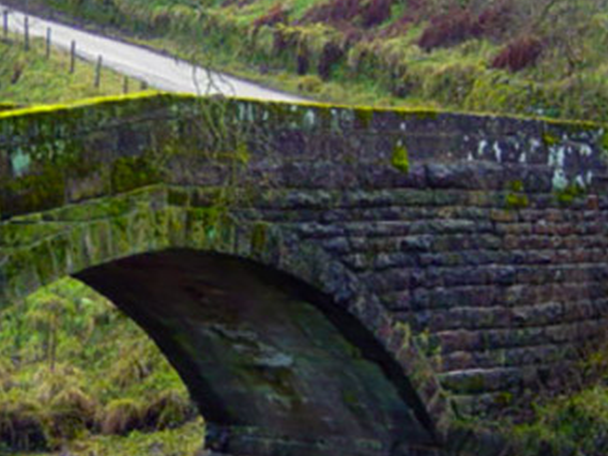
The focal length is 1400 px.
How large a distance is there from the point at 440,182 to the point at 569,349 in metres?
2.32

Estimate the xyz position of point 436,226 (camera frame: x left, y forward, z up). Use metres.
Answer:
(-1.11, 12.03, 0.02)

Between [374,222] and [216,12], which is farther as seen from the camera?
[216,12]

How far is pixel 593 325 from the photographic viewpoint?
13.5m

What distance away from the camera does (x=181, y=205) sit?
31.6 feet

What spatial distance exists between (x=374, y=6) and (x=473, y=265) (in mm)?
12932

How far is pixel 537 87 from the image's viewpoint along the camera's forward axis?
2035 cm

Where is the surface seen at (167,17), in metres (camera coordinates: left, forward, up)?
(2.72, 27.86, 4.22)

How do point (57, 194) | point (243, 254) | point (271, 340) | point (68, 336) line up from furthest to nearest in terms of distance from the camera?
point (68, 336) → point (271, 340) → point (243, 254) → point (57, 194)

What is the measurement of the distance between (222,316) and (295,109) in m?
2.49

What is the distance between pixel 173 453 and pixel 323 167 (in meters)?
5.30

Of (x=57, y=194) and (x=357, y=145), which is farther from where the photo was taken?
(x=357, y=145)

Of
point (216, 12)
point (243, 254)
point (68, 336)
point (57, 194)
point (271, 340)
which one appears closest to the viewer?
point (57, 194)

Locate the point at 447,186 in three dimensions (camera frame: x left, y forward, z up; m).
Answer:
(-1.22, 12.15, 0.36)

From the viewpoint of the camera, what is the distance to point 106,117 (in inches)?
352

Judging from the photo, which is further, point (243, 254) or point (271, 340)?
point (271, 340)

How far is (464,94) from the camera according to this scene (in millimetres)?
21300

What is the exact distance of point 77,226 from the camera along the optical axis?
342 inches

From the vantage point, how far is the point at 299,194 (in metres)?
10.7

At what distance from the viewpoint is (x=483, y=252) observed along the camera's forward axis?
1250cm

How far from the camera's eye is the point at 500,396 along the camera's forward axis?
41.7 feet

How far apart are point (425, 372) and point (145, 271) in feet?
8.27

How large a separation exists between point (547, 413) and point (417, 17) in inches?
480
